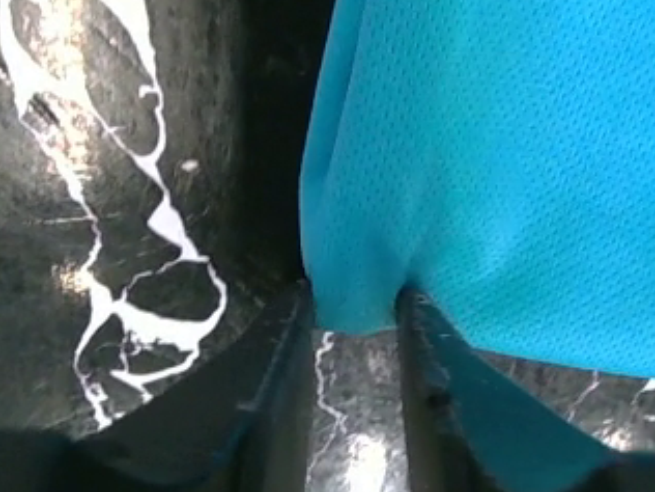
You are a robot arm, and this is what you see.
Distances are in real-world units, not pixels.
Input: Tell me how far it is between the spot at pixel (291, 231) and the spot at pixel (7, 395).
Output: ~6.4 centimetres.
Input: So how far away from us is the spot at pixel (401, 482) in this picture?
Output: ~17.5 centimetres.
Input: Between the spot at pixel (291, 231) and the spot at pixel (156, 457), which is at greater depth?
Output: The spot at pixel (291, 231).
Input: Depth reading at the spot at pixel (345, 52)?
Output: ~12.7 centimetres.
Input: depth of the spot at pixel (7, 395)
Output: ~15.8 centimetres.
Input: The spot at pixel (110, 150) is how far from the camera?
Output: ~13.7 centimetres.
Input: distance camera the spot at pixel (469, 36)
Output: ~12.2 centimetres.
